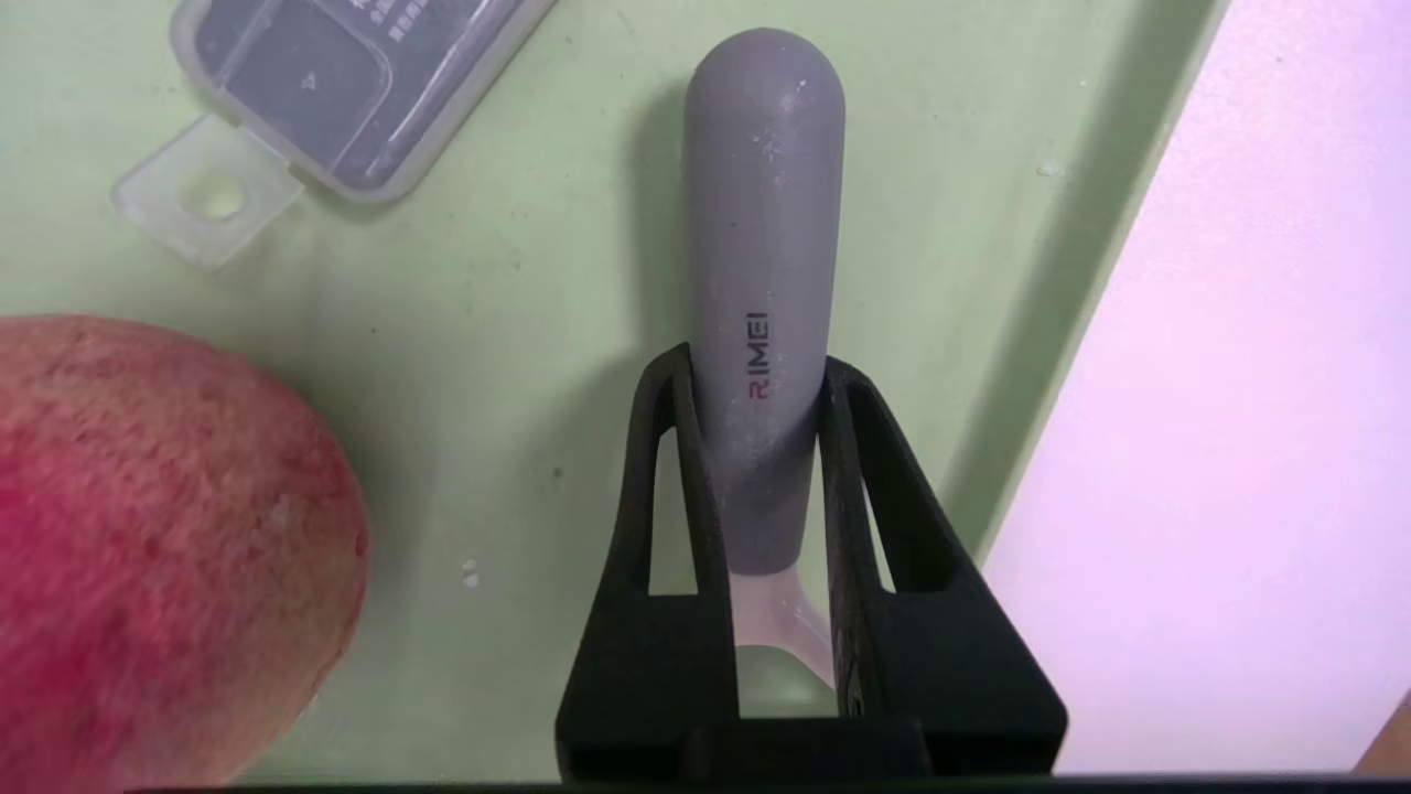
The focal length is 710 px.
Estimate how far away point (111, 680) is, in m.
0.08
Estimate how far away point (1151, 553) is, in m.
0.16
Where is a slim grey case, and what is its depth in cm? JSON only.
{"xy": [342, 76], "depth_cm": 10.7}
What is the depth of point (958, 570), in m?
0.09
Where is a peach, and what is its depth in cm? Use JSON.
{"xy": [153, 550], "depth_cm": 8.3}
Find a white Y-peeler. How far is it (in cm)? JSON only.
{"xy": [763, 221], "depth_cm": 11.6}
